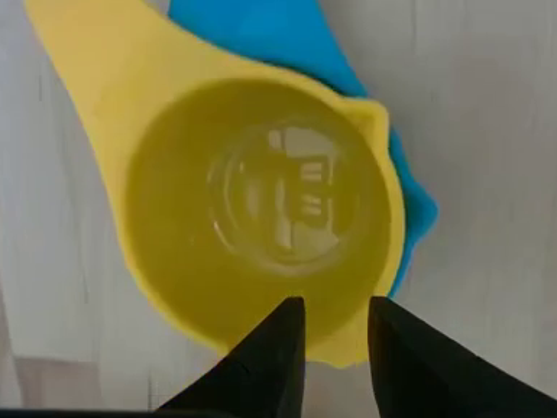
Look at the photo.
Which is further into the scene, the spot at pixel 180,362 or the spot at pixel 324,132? spot at pixel 180,362
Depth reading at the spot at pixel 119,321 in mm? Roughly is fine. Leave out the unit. 209
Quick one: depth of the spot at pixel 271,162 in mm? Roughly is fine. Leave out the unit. 159
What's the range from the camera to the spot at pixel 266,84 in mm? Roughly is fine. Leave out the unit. 125
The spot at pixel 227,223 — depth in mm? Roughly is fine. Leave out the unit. 162
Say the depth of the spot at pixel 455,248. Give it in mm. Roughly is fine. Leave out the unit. 170
